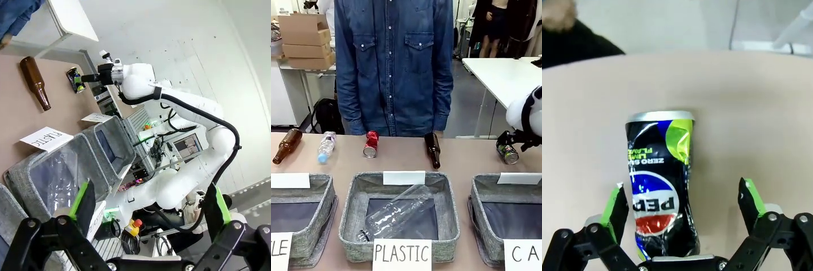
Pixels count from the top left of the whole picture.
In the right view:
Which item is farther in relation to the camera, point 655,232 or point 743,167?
point 743,167

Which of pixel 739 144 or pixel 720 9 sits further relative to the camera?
pixel 720 9

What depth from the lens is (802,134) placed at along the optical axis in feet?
0.525

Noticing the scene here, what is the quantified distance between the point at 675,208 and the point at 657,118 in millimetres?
59

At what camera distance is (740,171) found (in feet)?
0.547

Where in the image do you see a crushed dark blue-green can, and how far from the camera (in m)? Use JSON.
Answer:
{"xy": [658, 187], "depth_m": 0.129}

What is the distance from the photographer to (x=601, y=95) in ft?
0.574

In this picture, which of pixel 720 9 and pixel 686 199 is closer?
pixel 686 199

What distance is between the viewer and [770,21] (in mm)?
962

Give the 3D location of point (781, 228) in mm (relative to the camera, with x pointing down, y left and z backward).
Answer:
(48, -54, -91)

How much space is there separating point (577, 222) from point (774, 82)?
0.231 meters

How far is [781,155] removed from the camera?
6.41 inches

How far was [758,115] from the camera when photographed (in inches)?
6.43

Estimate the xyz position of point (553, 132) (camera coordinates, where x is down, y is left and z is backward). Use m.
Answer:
(-0.004, 0.123, -0.181)

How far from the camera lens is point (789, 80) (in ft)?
0.522

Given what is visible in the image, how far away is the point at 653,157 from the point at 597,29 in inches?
47.95

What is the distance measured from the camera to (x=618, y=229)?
0.370ft

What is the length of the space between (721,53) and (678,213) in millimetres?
131
